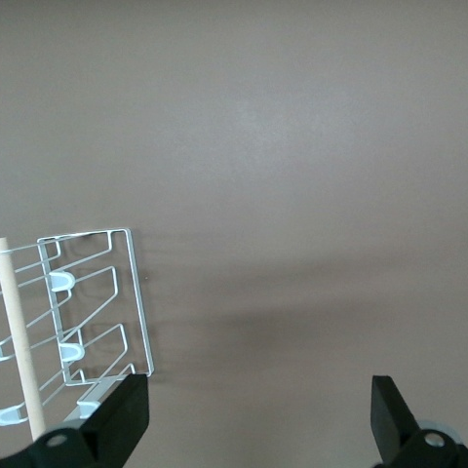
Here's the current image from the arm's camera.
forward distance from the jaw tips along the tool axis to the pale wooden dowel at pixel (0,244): 21 centimeters
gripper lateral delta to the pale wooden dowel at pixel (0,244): left 27 centimeters
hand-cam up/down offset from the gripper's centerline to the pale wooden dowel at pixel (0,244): up 4 centimeters
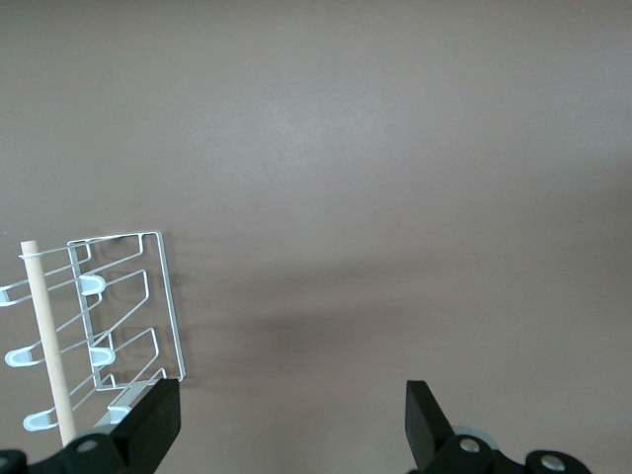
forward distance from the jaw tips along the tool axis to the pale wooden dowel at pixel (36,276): 21 centimeters
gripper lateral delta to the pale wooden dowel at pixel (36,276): left 27 centimeters
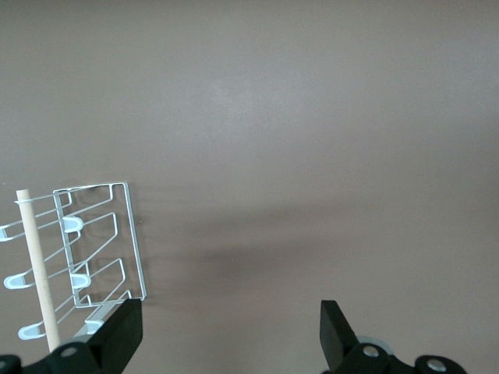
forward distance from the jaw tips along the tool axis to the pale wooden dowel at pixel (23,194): 21 centimeters
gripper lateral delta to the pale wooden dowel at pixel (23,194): left 27 centimeters
